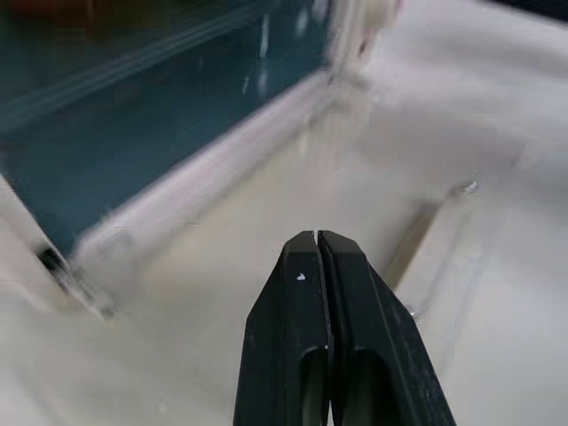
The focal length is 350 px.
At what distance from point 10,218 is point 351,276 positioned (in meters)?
0.130

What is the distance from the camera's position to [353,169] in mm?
257

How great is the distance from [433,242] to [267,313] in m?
0.178

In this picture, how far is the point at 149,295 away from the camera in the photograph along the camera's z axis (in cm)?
17.7

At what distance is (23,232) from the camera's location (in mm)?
136

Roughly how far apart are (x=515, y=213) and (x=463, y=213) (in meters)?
0.040

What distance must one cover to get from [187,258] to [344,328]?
148 mm

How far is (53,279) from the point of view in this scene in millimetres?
159

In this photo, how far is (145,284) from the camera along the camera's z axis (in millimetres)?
181

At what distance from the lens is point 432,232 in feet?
0.730

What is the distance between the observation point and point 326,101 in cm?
29.2

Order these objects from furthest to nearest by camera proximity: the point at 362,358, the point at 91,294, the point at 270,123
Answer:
1. the point at 270,123
2. the point at 91,294
3. the point at 362,358

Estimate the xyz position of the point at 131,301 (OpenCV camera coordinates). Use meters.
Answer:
(-0.077, 0.044, 0.174)

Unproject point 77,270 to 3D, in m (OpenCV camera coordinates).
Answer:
(-0.099, 0.027, 0.166)

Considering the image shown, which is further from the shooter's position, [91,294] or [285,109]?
[285,109]

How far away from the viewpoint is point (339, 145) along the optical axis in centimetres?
27.2

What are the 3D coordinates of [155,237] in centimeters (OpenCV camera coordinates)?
(-7.3, 1.3, 19.9)

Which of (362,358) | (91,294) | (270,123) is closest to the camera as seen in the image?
(362,358)

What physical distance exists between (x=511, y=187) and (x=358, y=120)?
0.419 feet

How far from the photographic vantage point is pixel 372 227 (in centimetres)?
22.2

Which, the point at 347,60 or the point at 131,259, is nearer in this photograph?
the point at 131,259

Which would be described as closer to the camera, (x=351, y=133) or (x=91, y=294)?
(x=91, y=294)

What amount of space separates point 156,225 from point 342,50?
7.59 inches
